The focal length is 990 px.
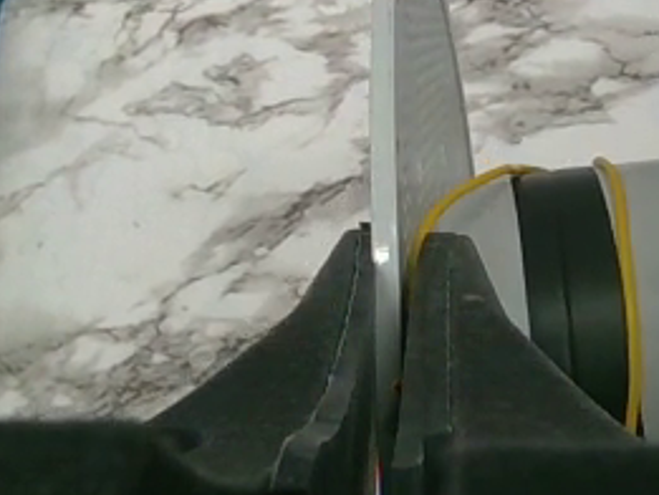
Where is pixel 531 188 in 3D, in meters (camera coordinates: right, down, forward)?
(0.038, -0.011, 0.185)

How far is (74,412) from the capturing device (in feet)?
1.393

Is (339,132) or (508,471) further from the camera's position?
(339,132)

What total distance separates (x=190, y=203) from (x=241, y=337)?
2.84 inches

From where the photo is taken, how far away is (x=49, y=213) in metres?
0.473

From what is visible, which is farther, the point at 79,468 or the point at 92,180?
the point at 92,180

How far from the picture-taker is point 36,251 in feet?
1.524

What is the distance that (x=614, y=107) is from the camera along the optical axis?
43.4cm

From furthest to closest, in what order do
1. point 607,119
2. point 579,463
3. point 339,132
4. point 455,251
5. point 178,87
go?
point 178,87, point 339,132, point 607,119, point 455,251, point 579,463

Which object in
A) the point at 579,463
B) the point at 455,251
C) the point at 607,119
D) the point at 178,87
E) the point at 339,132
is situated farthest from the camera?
the point at 178,87

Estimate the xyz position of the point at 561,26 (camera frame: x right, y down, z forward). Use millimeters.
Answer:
(112, -106, 461)

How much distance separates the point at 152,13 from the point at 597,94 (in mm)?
233

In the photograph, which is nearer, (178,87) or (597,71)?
(597,71)

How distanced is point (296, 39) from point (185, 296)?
141 millimetres

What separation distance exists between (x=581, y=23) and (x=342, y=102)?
121mm

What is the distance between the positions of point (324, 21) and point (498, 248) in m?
0.334

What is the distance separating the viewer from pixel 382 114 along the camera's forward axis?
0.439ft

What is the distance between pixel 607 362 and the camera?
17.7cm

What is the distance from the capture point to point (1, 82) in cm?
51.6

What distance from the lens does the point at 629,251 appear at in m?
0.178

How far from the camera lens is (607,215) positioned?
0.593 feet

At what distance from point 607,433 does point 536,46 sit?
40.0 cm

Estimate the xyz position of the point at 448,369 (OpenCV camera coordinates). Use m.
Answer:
(0.011, 0.011, 0.093)
